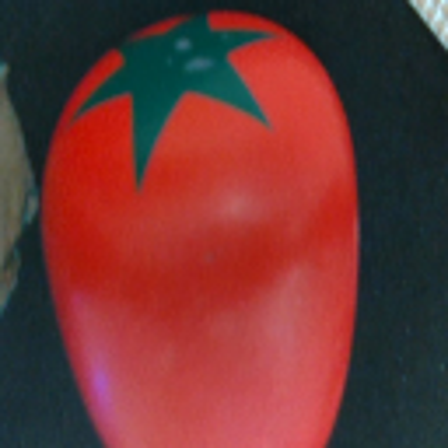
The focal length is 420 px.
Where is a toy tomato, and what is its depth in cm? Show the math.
Location: (201, 236)
Opposite edges: (43, 229), (355, 229)
Size in pixels = 355 - 43 = 312 px
Actual size ≈ 4.6 cm
Distance = focal length * actual size / size in pixels = 420 * 4.6 / 312 = 6.2 cm
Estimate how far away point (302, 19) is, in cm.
7.7
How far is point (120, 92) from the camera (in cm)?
6.1
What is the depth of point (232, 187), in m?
0.057
